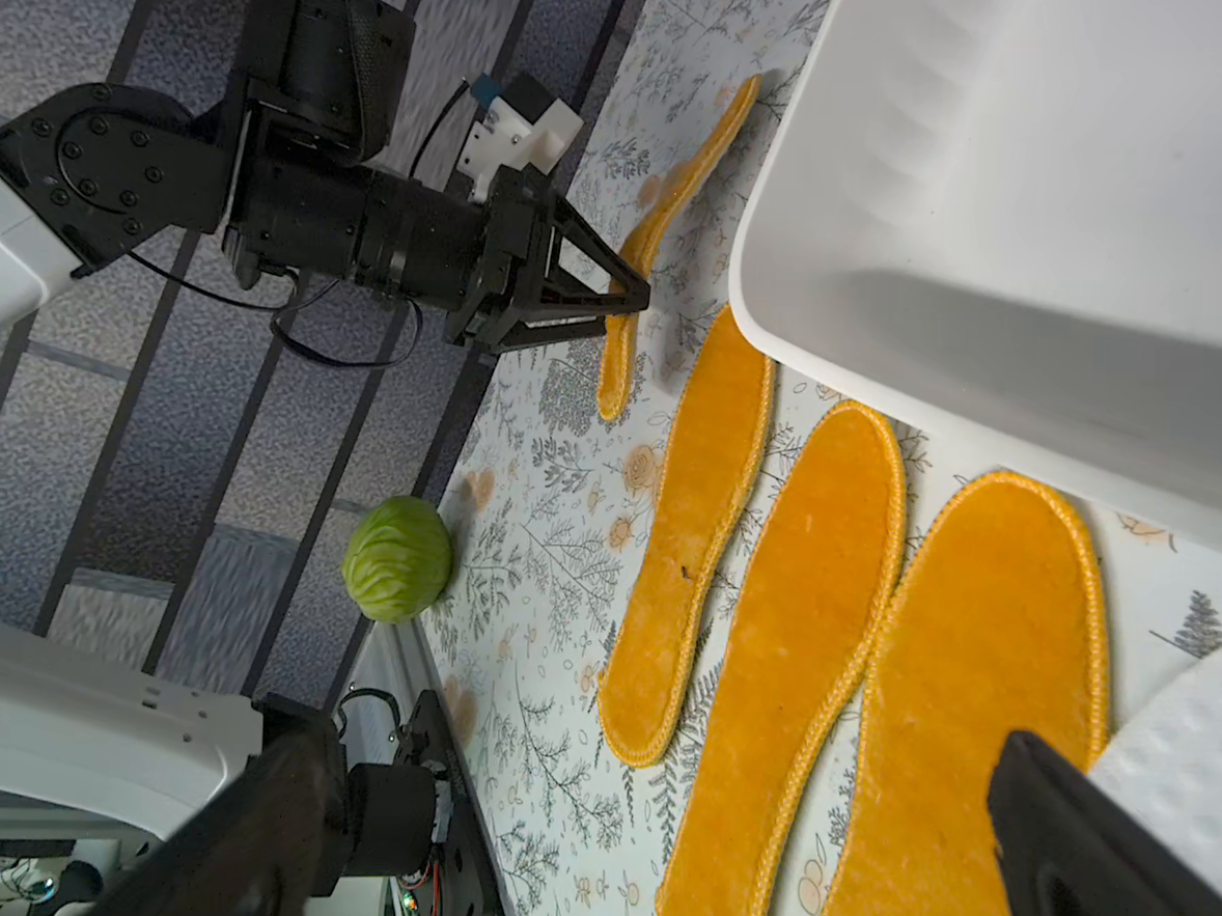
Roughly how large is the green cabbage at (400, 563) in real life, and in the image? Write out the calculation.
Actual size ≈ 8.8 cm
Endpoints: (366, 515), (429, 604)
Size in the image = √((429 - 366)² + (604 - 515)²) = 109 px
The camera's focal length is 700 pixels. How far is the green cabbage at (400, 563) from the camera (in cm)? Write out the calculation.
Depth = focal length × actual size / size in the image = 700 × 8.8 / 109 = 56.5 cm
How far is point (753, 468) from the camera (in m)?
0.343
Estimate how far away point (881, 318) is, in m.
0.305
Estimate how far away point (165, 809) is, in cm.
37.5
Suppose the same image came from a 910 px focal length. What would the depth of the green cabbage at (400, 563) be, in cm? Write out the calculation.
Depth = focal length × actual size / size in the image = 910 × 8.8 / 109 = 73.5 cm
